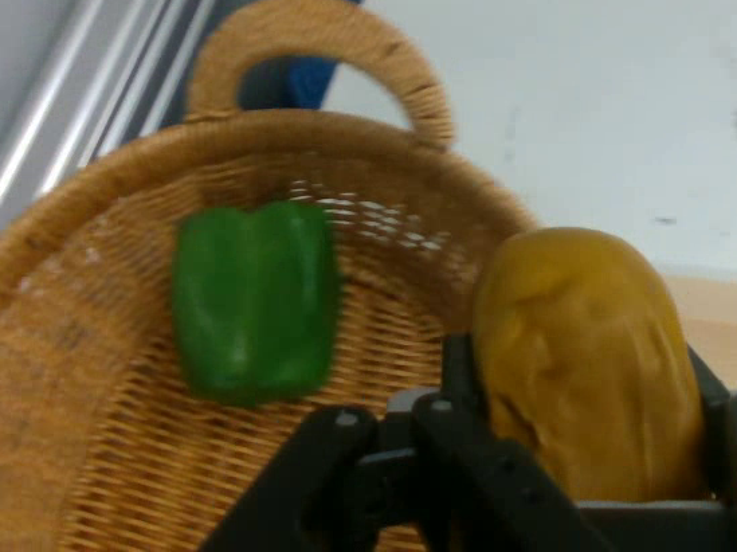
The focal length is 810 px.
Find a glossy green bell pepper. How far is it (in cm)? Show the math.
Position in the image: (251, 297)
Edges: (246, 209), (268, 402)
Size in pixels = √((268 - 246)² + (402 - 209)²) = 194 px
Actual size ≈ 7.4 cm
Distance = focal length · actual size / size in pixels = 810 · 7.4 / 194 = 30.9 cm
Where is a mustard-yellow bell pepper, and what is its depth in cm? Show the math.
Position in the image: (591, 363)
Edges: (482, 384), (687, 355)
Size in pixels = √((687 - 482)² + (384 - 355)²) = 207 px
Actual size ≈ 3.7 cm
Distance = focal length · actual size / size in pixels = 810 · 3.7 / 207 = 14.5 cm
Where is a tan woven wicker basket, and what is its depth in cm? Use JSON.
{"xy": [81, 446], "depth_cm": 34.7}
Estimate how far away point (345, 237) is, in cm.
36.4
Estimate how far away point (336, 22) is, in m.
0.30
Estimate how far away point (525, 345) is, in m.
0.15
